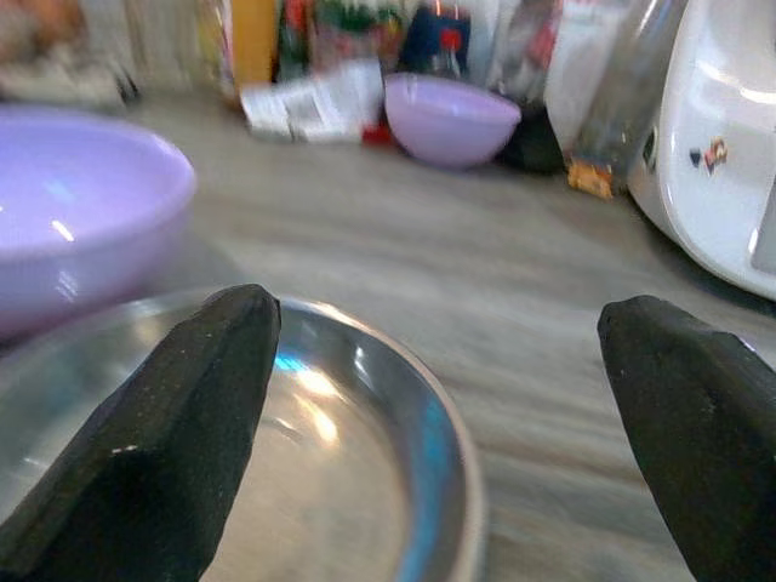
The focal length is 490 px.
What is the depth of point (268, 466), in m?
0.178
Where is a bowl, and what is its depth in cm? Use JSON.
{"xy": [424, 124], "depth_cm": 46.4}
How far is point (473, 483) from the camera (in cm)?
15.4
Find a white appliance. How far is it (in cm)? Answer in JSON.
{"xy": [701, 178], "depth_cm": 36.8}
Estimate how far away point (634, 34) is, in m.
0.529
